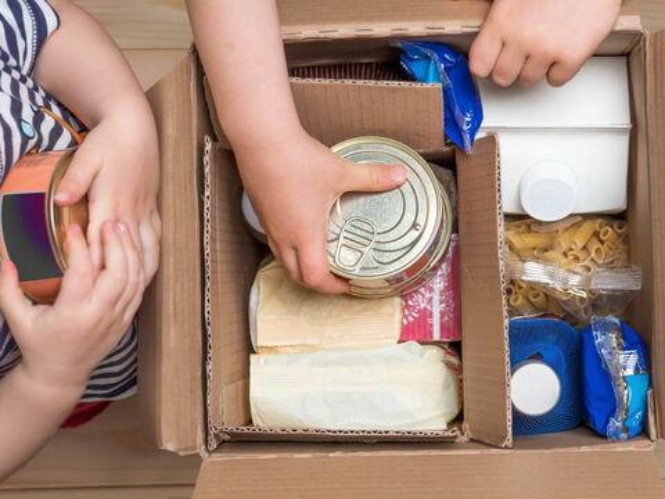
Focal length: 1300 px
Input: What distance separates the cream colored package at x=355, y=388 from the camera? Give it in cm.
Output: 89.2 cm.
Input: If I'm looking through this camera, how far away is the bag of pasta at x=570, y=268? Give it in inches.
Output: 36.9 in.
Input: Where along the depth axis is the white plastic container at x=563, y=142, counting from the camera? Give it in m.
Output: 0.927 m.
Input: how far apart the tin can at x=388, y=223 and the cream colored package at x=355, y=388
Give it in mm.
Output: 117 mm.
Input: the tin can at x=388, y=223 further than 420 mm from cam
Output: Yep.
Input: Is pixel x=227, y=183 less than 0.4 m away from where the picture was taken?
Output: Nope.
